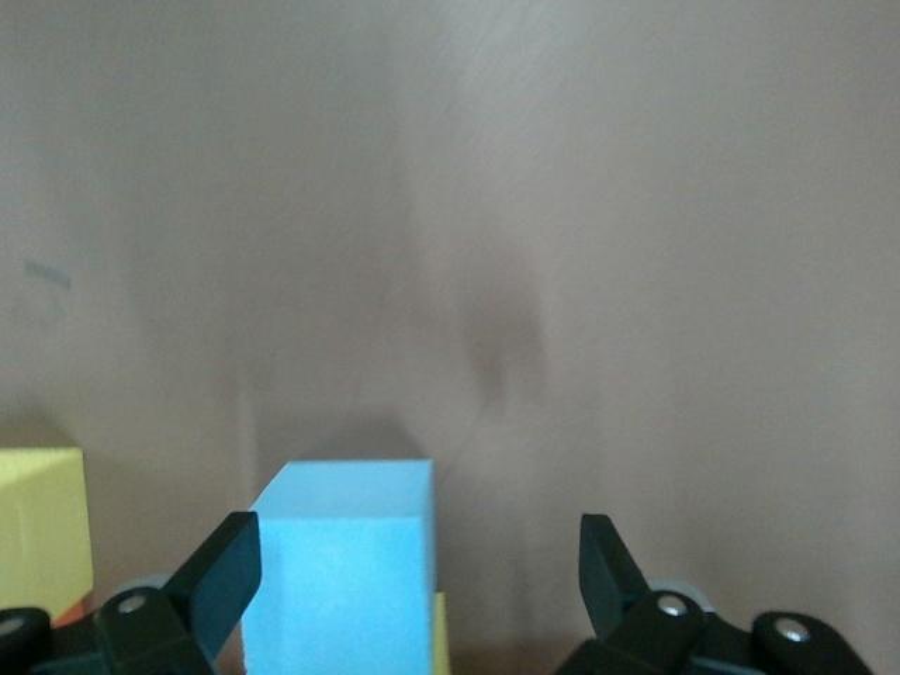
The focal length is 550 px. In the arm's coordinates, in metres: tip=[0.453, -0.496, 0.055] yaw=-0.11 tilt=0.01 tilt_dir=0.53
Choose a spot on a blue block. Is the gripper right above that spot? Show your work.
Blue block: pixel (345, 596)
Where the gripper would land: (420, 549)
Gap right in the image ≈ -0.023 m
Gap up in the image ≈ -0.012 m
Image right, in the arm's axes = (cos(yaw), sin(yaw)) = (cos(-0.11), sin(-0.11)) = (0.994, -0.110)
Image up, in the arm's axes = (-sin(yaw), cos(yaw)) = (0.110, 0.994)
Move = gap right * image right + gap up * image up = -0.023 * (0.994, -0.110) + (-0.012) * (0.110, 0.994) = (-0.024, -0.009) m
Goal = tip + move = (0.453, -0.496) + (-0.024, -0.009) = (0.429, -0.505) m
Distance to move = sqrt((-0.024)^2 + (-0.009)^2) = 0.026 m
Lined up (within 0.02 m)? 0.026 >= 0.02, so no
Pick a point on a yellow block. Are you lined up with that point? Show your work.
Yellow block: pixel (45, 535)
Where the gripper would land: (420, 549)
Gap right in the image ≈ -0.145 m
Gap up in the image ≈ -0.011 m (measured in the arm's xy plane; from this camera angle, the point appears above the landing spot)
Image right, in the arm's axes = (cos(yaw), sin(yaw)) = (cos(-0.11), sin(-0.11)) = (0.994, -0.110)
Image up, in the arm's axes = (-sin(yaw), cos(yaw)) = (0.110, 0.994)
Move = gap right * image right + gap up * image up = -0.145 * (0.994, -0.110) + (-0.011) * (0.110, 0.994) = (-0.145, 0.005) m
Goal = tip + move = (0.453, -0.496) + (-0.145, 0.005) = (0.308, -0.491) m
Distance to move = sqrt((-0.145)^2 + 0.005^2) = 0.145 m
Lined up (within 0.02 m)? 0.145 >= 0.02, so no
